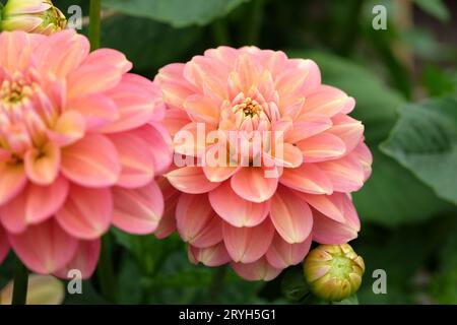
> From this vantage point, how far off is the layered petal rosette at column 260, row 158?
The camera is 52.0cm from the layered petal rosette at column 260, row 158.
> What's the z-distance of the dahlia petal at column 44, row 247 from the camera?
Roughly 46.8cm.
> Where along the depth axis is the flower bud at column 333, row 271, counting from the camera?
Roughly 54.1cm from the viewpoint.
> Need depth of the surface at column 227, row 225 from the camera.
I'd say 51.4cm.
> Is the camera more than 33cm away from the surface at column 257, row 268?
yes
